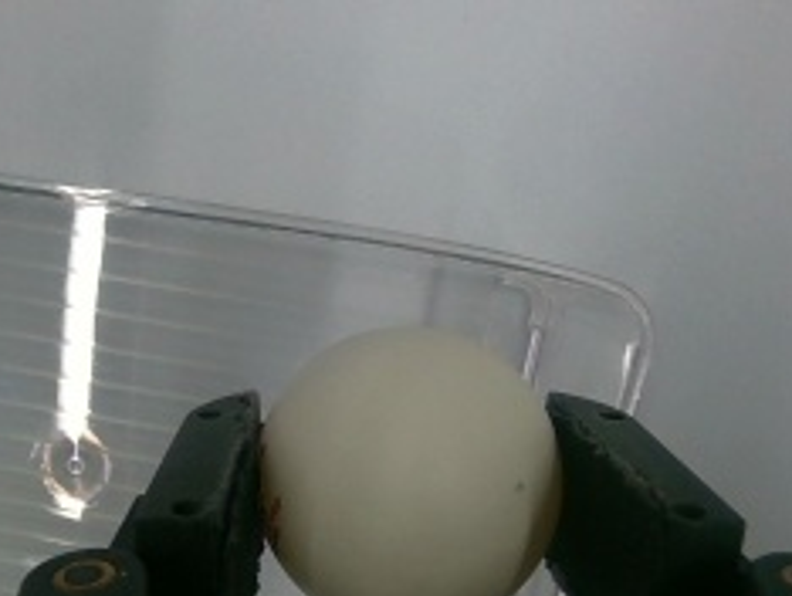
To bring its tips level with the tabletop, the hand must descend 11 cm.
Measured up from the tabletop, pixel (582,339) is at 0 cm.
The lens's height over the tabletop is 22 cm.
